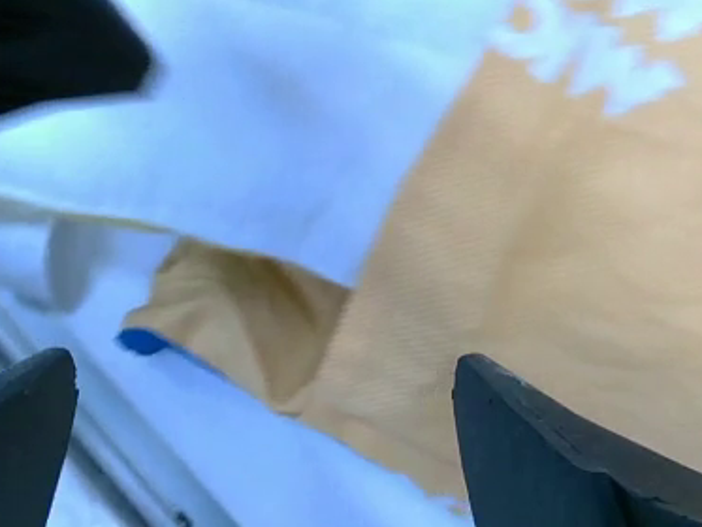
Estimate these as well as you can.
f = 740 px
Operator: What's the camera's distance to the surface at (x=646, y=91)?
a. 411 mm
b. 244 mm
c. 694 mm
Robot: b. 244 mm
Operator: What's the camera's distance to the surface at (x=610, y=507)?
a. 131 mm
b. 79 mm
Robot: b. 79 mm
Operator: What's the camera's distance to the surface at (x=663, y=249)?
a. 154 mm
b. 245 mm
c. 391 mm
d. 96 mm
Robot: b. 245 mm
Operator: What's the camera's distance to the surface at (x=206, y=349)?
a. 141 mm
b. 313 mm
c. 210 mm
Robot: b. 313 mm
